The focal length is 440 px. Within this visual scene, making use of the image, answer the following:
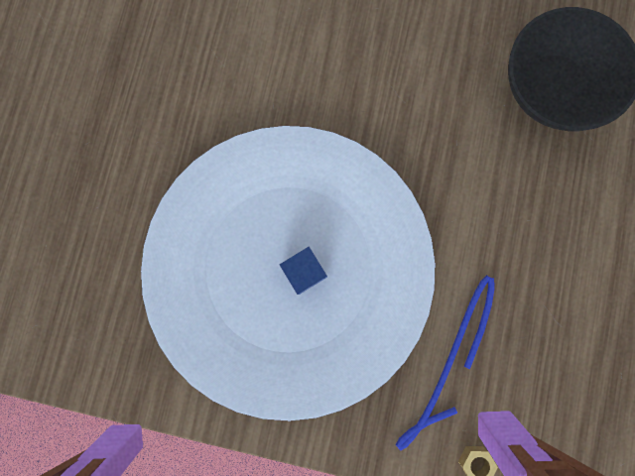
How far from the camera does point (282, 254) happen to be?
0.412 m

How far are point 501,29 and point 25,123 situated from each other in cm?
48.3

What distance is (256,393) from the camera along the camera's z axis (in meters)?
0.388

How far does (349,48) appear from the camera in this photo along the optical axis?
439 mm

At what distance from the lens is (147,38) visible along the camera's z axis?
0.446 meters

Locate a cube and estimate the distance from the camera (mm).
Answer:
(303, 271), 379 mm

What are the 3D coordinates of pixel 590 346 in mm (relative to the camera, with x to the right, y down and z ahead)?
(247, 98, 399)

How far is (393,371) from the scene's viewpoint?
0.385m

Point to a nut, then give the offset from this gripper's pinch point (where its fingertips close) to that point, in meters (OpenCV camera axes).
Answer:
[475, 453], offset (0.138, 0.129, 0.250)

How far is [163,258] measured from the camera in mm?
405

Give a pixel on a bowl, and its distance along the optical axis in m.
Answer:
(572, 69), 0.427 m

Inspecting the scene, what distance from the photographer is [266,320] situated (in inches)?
15.94

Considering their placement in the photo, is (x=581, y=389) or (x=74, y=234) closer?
(x=581, y=389)

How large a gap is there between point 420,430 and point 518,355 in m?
0.112

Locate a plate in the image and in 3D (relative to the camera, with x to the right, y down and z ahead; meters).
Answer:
[244, 292], at (-0.068, 0.050, 0.409)

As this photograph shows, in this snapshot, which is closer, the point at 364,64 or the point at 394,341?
the point at 394,341

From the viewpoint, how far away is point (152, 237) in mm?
405

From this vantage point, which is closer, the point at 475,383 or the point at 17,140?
the point at 475,383

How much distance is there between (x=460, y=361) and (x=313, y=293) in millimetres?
148

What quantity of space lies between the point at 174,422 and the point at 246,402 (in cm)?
7.4

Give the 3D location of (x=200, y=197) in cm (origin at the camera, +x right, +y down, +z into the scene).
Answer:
(-10.9, -3.8, 41.3)
